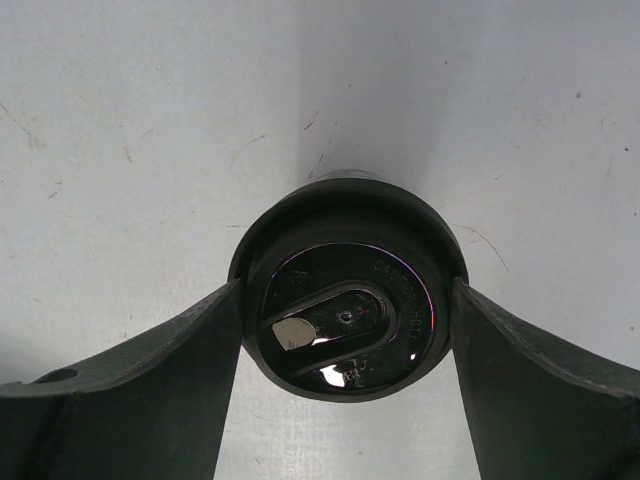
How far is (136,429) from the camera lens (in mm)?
74

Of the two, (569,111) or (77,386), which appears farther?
(569,111)

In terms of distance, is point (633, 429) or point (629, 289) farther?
point (629, 289)

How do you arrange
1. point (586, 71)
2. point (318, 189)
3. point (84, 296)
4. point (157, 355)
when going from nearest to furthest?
1. point (157, 355)
2. point (318, 189)
3. point (586, 71)
4. point (84, 296)

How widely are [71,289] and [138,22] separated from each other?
16.5 cm

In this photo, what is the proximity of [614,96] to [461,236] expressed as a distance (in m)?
0.108

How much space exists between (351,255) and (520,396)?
0.068 m

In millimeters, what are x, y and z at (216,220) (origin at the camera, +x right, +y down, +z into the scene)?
(-60, -11, 256)

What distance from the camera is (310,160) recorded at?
239 mm

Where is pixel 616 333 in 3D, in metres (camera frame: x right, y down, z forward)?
(0.192, 0.061, 0.264)

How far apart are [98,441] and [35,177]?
0.239m

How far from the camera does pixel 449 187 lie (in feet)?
0.781

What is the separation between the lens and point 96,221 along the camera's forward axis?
10.28 inches

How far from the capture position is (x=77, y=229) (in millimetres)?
264

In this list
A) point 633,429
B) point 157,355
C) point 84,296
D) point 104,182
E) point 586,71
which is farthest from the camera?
point 84,296

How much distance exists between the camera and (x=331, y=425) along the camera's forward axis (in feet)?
1.002

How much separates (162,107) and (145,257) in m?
0.090

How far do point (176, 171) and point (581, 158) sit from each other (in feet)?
0.738

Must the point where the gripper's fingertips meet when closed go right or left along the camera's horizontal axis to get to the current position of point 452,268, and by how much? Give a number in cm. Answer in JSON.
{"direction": "right", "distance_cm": 3.7}

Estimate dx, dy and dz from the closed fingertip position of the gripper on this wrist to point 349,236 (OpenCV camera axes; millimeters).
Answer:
(0, -18, -12)

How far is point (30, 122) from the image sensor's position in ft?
0.797

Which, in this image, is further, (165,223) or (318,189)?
(165,223)

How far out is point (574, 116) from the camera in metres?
0.219

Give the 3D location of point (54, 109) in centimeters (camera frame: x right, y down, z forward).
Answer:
(-14.2, -7.0, 24.0)

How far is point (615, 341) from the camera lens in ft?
0.873

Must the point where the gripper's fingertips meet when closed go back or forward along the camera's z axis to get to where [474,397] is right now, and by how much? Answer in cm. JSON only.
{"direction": "back", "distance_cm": 3.4}

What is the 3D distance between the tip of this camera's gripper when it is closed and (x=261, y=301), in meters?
0.029
